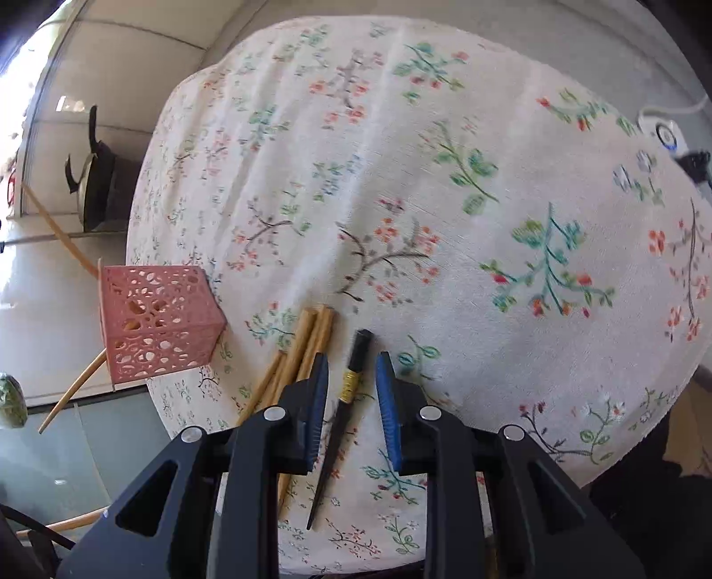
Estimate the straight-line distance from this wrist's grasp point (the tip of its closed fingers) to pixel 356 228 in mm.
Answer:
69

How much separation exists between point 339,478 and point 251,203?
0.637 feet

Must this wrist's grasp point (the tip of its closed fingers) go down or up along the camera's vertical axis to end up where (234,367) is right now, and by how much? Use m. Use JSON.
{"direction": "down", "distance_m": 0.023}

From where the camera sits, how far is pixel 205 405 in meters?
0.246

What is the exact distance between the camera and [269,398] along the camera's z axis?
172 millimetres

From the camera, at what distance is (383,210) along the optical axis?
12.2 cm

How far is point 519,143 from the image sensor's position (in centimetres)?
8.4

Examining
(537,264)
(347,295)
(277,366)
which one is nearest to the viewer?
(537,264)

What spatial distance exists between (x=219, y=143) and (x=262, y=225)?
116mm

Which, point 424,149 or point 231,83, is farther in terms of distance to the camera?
point 231,83

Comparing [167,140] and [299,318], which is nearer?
[299,318]

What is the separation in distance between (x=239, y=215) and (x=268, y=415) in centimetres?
15.4

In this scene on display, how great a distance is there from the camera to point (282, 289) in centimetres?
16.2

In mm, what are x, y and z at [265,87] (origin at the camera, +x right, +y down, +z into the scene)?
(-69, -165, 165)

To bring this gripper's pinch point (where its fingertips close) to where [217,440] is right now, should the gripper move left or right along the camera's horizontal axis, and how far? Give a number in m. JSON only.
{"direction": "left", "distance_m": 0.043}

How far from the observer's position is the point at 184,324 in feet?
0.563

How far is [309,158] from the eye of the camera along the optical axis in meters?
0.145

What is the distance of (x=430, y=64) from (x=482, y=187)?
73 mm

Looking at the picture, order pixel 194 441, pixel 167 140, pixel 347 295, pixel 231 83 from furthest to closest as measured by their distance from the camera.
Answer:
pixel 167 140, pixel 231 83, pixel 347 295, pixel 194 441

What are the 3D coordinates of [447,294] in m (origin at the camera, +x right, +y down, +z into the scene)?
(0.040, 0.000, 0.110)

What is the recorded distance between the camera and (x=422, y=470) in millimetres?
66

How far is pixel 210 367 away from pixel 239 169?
178 millimetres

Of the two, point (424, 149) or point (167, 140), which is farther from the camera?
point (167, 140)

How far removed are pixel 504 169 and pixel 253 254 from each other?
15.6cm

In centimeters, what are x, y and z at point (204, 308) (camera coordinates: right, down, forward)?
(-11.6, 1.1, 19.6)

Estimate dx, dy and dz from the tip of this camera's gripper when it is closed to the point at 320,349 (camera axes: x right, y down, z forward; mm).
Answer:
(-18, -7, 16)

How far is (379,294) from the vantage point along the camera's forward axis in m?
0.128
